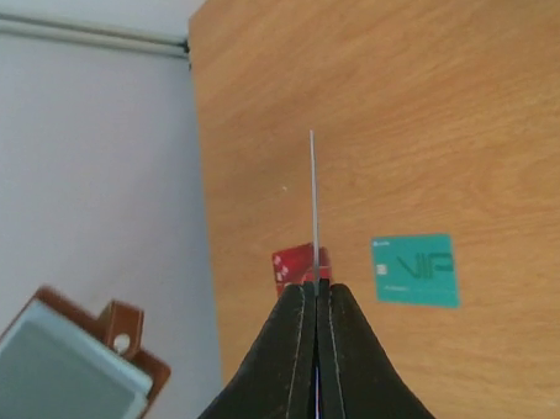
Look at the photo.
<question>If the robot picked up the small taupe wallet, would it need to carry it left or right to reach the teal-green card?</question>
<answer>Right</answer>
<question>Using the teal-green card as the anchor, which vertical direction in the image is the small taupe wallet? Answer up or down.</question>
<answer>Down</answer>
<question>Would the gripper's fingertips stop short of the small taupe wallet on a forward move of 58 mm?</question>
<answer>Yes</answer>
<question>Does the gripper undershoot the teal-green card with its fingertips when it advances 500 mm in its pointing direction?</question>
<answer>No</answer>
